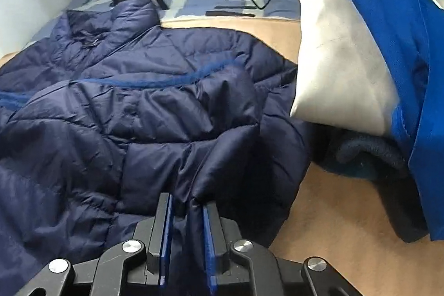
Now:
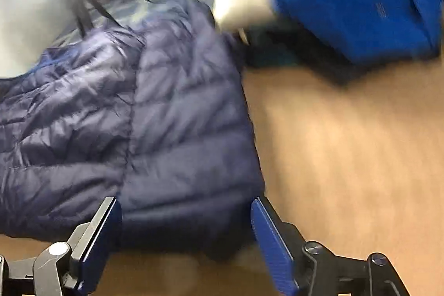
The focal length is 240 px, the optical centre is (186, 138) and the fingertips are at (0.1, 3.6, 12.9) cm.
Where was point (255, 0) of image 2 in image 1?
[370, 95]
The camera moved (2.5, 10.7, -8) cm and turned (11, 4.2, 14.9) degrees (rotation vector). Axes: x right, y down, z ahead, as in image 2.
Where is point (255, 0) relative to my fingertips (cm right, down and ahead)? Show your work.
Same point in image 1: (370, 95)
Lens distortion: too large to triangulate
Estimated depth ~ 20.4 cm
Right of the camera ~ 6.9 cm
Down from the camera ~ -13.8 cm
Offset = (right, down, depth) - fingertips = (6.9, -13.8, 20.4) - (0.1, 3.6, 12.9) = (6.8, -17.4, 7.5) cm
Would closing now pinch that exact spot? no
